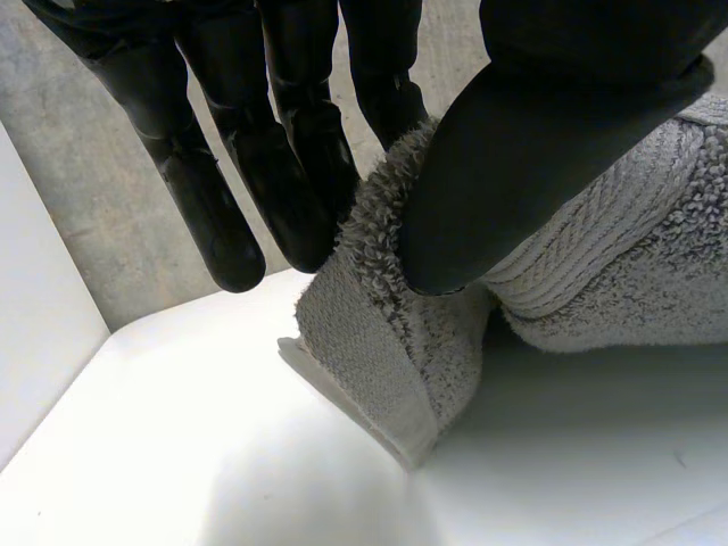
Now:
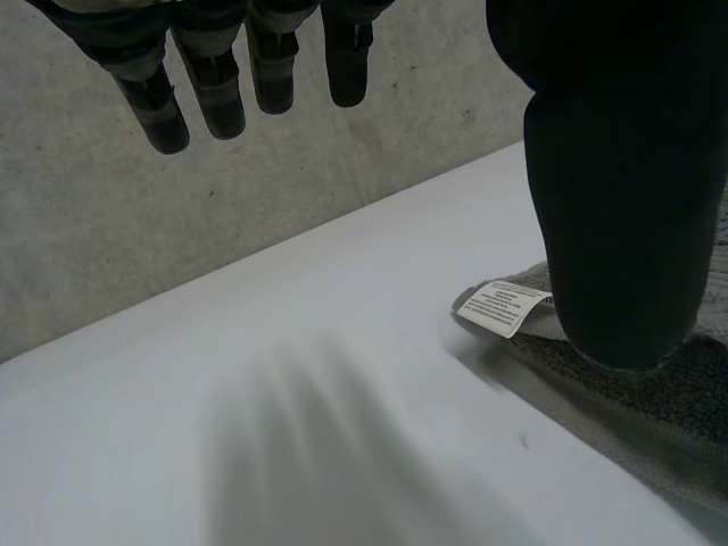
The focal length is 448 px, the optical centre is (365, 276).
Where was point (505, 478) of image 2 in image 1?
[662, 488]
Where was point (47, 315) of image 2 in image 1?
[174, 282]
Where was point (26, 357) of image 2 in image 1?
[155, 318]
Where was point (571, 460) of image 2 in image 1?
out of view
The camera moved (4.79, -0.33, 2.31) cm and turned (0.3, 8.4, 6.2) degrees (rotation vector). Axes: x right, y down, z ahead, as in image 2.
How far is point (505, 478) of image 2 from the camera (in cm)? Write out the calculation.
Same point in image 1: (662, 488)
Lens distortion: small
Without the rotation = (662, 488) rotated by (-0.3, -8.4, -6.2) degrees = (595, 446)
Parallax in x = 595 − 505 = 90 px
Pixels from centre = 595 − 365 = 230 px
Depth = (focal length × move right − pixels from centre × move ahead) ÷ parallax = (448 × 4.79 − 230 × 2.31) ÷ 90 = (2145.92 − 531.3) ÷ 90 = 1614.62 ÷ 90 = 17.9 cm
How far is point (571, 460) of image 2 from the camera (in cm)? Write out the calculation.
Same point in image 1: out of view, so can't triangulate
Depth ≈ 17.3 cm
